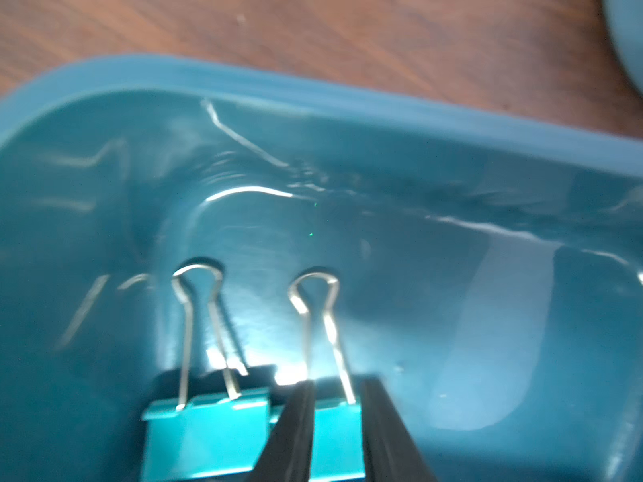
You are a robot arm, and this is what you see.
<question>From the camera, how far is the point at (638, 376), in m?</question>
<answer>Approximately 0.127 m</answer>
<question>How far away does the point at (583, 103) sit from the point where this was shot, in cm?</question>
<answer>Approximately 12.0 cm</answer>
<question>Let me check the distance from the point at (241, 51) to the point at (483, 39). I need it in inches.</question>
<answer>Approximately 4.1 in</answer>
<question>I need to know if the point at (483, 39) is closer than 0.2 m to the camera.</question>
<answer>Yes</answer>
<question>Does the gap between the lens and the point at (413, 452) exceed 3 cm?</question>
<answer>Yes</answer>
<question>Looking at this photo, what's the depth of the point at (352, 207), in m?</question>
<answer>Approximately 0.119 m</answer>
